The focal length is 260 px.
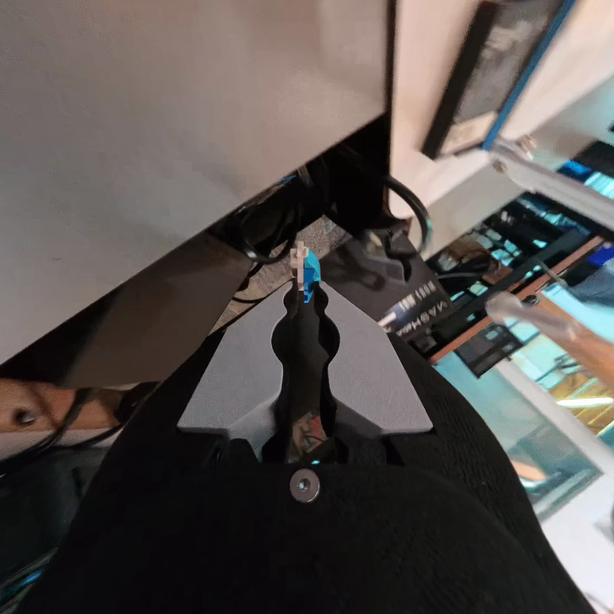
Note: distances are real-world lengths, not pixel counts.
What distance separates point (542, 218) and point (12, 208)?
6.874 ft

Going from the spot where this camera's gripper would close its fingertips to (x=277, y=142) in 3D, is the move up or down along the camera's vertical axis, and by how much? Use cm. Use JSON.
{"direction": "up", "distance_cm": 4.5}

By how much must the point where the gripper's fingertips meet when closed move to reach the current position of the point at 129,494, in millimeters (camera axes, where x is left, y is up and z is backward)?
(36, -52, 101)

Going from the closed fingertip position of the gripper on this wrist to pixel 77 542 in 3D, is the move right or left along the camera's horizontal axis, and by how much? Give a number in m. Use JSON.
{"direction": "left", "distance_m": 0.041}

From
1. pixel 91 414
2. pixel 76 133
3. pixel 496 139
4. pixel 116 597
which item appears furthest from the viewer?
pixel 91 414

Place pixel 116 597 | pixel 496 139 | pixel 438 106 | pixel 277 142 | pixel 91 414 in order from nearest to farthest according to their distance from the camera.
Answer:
pixel 116 597 < pixel 277 142 < pixel 438 106 < pixel 496 139 < pixel 91 414

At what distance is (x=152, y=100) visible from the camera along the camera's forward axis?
6.6 cm

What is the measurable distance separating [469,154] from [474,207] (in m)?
0.092

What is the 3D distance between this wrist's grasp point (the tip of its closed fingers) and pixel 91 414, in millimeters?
162

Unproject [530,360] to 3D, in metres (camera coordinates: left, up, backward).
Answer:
(-2.783, -0.667, -3.210)

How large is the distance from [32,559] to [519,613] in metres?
0.200

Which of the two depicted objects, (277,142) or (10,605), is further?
(10,605)

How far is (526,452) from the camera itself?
114.96 inches

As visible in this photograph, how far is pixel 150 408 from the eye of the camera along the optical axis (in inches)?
2.72

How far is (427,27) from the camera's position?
3.33 inches

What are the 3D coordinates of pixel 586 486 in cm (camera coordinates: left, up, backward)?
(-275.0, -176.0, -253.0)

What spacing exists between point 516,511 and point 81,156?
126mm

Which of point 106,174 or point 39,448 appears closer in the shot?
point 106,174

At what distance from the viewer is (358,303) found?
0.201 m

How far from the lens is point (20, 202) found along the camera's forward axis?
67 mm

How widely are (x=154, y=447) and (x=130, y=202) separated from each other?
2.81 inches

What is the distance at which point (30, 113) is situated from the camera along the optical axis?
2.23 inches

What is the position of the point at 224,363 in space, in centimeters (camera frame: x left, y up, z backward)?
(2.7, -1.8, -8.3)

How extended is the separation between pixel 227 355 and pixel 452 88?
0.138m

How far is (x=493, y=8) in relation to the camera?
0.085m

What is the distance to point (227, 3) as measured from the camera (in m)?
0.060

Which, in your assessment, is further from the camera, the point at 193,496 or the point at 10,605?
the point at 10,605
